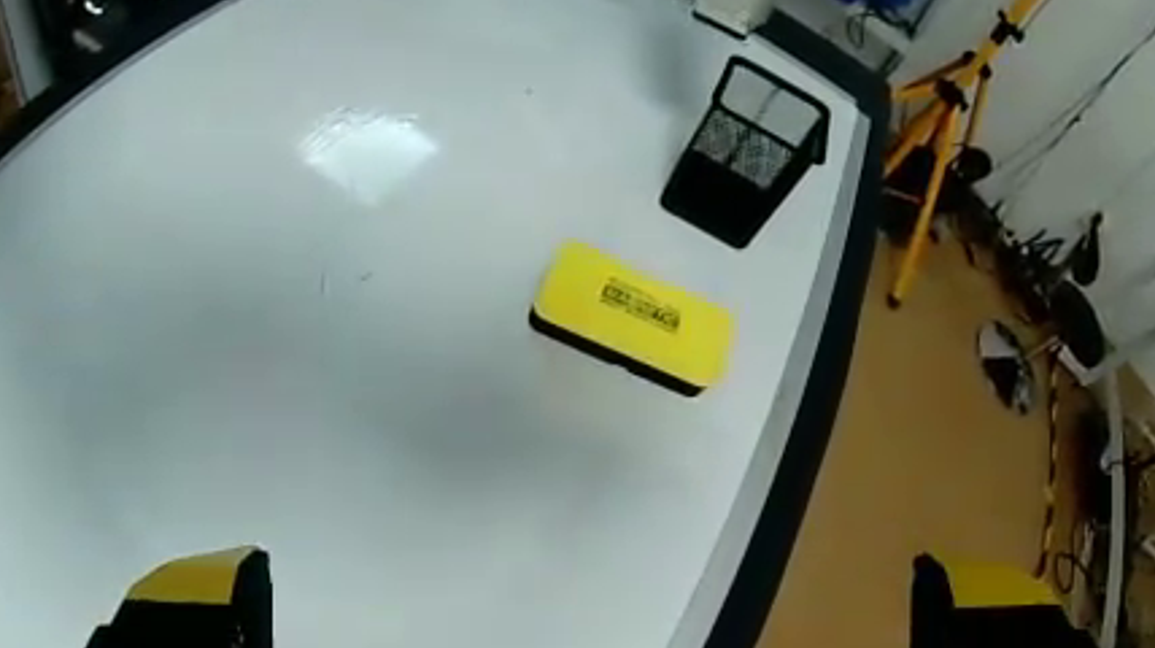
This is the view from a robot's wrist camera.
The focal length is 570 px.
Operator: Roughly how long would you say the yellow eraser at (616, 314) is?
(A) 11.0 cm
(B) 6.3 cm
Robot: A
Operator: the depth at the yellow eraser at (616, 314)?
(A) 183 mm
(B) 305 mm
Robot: B
